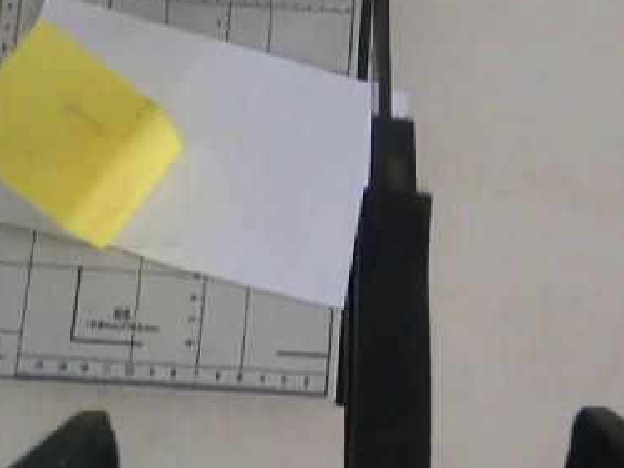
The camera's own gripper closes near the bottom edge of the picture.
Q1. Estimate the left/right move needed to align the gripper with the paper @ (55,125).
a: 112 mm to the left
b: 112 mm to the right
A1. a: 112 mm to the left

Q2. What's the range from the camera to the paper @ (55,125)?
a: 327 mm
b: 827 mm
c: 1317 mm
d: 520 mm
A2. a: 327 mm

